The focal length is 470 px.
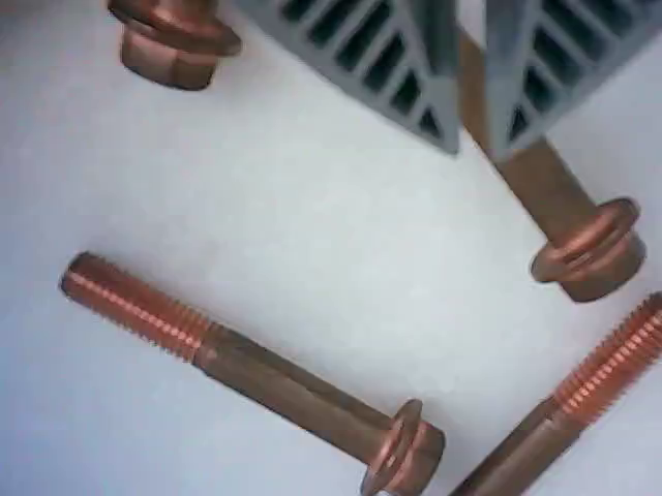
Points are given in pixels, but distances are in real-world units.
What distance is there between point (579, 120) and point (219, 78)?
0.447 feet

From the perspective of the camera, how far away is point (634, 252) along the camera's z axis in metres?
0.156

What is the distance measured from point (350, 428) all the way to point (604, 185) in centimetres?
13.9

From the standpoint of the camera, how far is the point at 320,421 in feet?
0.647

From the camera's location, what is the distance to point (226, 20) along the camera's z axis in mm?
174

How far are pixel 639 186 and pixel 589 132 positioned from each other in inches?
1.16

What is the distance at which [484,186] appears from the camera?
0.612 ft

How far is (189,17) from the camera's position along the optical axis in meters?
0.145

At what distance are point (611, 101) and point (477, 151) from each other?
48 mm

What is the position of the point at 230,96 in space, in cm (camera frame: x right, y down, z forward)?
(-3.6, -5.8, 18.7)

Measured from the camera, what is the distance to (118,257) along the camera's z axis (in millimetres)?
222

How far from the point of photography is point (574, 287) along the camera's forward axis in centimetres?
16.1

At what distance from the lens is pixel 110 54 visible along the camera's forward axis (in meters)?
0.187

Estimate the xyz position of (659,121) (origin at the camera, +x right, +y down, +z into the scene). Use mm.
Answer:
(122, -43, 169)
